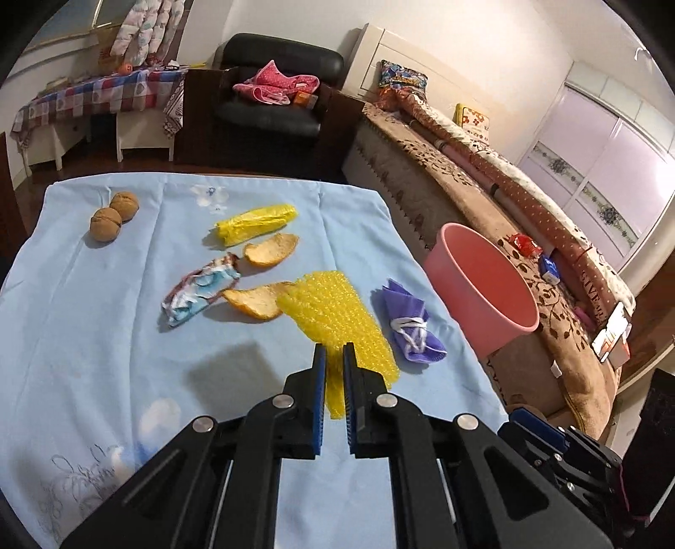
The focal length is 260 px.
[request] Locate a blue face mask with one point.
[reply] Can't see any blue face mask.
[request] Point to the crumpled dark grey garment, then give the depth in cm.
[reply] Not in view.
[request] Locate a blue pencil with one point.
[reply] Not in the image.
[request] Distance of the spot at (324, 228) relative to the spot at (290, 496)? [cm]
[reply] 28.6
